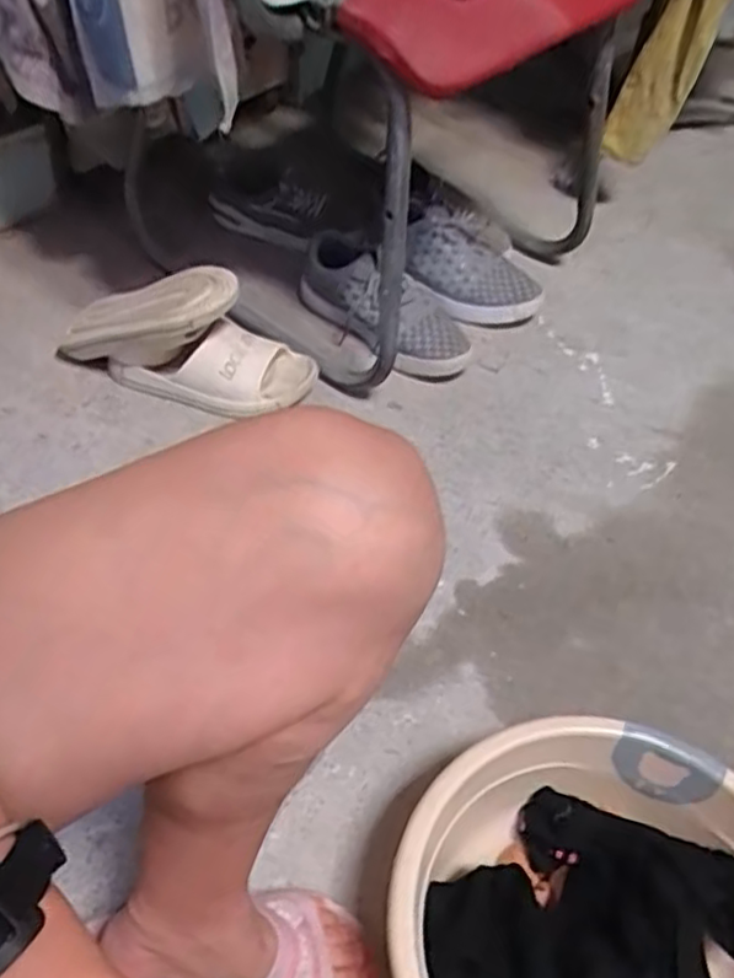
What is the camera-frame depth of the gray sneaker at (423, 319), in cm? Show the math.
Edges: (307, 254), (467, 366)
Real size across the line of sight ≈ 25.2 cm
Size in the image = √((467 − 307)² + (366 − 254)²) = 195 px
Focal length ≈ 790 px
Depth = focal length × real size / size in the image = 790 × 25.2 / 195 = 102.1 cm
